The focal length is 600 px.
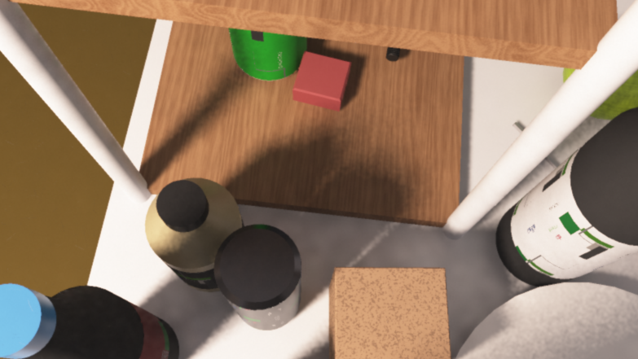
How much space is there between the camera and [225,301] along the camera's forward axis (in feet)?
1.600

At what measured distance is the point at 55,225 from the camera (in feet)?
3.679

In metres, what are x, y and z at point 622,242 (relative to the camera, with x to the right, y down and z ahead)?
(0.182, 0.038, 0.357)

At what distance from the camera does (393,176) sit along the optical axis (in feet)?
1.681

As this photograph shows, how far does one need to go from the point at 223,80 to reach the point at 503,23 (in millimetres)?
330

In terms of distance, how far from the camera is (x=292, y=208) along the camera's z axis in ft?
1.675

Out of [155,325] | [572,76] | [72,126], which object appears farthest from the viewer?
[155,325]

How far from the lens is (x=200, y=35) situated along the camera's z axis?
552 mm

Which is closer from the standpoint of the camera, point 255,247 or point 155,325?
point 255,247

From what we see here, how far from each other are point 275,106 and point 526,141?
0.847 feet

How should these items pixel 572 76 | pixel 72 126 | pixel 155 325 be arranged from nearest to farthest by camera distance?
pixel 572 76
pixel 72 126
pixel 155 325

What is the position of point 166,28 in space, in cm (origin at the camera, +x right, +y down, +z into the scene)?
(-14.3, -14.2, 57.1)

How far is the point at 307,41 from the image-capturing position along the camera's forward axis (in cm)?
55.3

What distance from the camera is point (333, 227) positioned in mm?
511

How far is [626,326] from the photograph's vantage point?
1.566 ft

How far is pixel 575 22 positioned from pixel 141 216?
0.377 metres

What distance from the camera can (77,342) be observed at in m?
0.298

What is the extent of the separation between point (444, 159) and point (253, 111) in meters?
0.171

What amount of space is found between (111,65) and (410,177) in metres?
0.909

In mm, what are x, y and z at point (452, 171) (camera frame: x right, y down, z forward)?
(115, -7, 515)

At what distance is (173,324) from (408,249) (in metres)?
0.201

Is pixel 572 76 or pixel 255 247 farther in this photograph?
pixel 255 247
